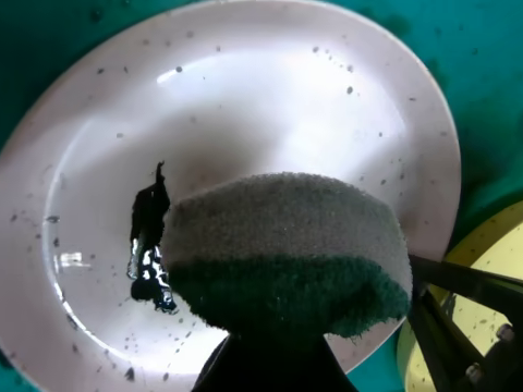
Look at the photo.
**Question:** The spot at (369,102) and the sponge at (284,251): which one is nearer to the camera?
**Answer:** sponge at (284,251)

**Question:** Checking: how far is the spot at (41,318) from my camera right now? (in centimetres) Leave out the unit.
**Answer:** 13.7

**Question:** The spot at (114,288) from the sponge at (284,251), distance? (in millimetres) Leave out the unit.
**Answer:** 108

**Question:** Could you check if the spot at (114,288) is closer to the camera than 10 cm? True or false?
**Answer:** False.

